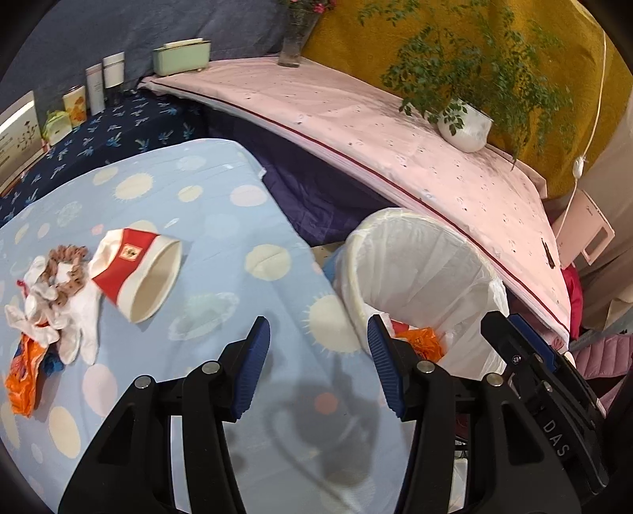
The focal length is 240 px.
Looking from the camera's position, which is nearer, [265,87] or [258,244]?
[258,244]

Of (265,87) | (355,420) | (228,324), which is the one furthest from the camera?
(265,87)

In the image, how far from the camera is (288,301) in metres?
0.223

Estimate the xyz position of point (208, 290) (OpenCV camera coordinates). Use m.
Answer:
(-0.102, 0.032, 0.211)

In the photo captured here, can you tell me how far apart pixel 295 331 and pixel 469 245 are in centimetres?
28.9

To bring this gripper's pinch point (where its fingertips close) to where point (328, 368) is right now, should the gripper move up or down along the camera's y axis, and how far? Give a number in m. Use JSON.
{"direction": "down", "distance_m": 0.061}

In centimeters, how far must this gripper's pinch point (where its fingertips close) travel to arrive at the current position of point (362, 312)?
9.5

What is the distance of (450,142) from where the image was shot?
56.5cm

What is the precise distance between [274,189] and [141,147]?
426 mm

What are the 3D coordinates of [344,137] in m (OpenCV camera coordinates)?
(0.045, -0.198, 0.369)

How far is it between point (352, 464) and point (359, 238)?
0.761ft

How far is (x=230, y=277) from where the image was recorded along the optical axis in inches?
8.83

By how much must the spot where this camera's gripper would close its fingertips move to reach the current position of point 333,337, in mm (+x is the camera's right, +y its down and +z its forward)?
(15, 38, 80)

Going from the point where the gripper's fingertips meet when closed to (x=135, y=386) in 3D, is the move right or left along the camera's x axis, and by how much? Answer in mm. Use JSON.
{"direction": "left", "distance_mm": 62}

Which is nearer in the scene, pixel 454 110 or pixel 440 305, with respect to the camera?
pixel 440 305

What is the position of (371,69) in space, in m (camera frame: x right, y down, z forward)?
(0.229, -0.791, 0.784)

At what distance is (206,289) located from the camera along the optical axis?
211 millimetres

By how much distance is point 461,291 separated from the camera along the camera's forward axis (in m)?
0.341

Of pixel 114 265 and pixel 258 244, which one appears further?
pixel 258 244

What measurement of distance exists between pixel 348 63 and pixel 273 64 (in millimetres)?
332

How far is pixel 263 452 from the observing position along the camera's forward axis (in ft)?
0.456

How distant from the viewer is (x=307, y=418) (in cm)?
16.4

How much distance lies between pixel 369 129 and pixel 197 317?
465 millimetres

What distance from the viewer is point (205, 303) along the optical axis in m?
0.203

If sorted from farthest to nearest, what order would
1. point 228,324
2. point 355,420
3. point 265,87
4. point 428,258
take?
point 265,87
point 428,258
point 228,324
point 355,420

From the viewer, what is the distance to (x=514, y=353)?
0.305 ft

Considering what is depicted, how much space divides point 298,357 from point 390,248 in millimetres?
240
